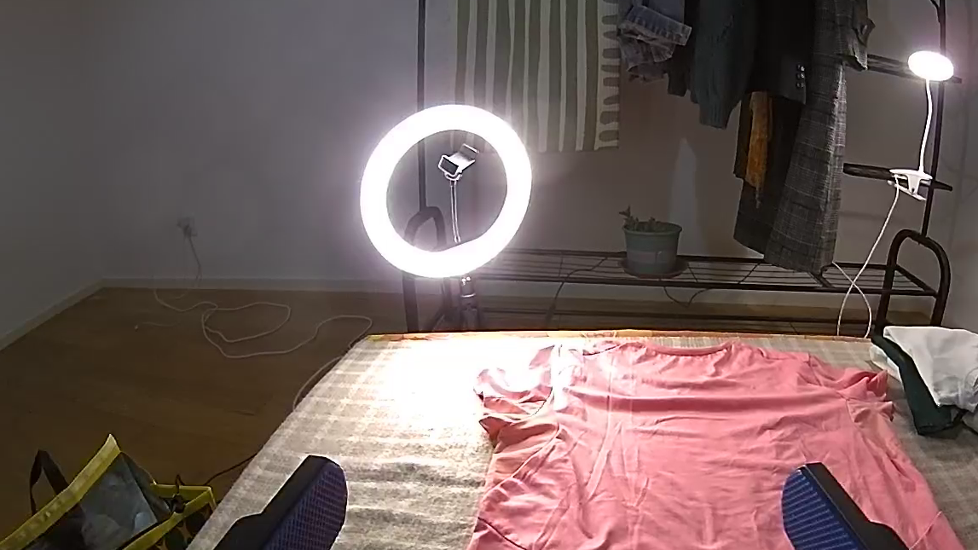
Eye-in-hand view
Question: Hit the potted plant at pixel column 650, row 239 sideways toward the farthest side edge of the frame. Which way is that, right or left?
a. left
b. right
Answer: a

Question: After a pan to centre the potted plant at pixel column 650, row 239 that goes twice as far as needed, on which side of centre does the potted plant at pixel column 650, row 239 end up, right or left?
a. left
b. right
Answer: a

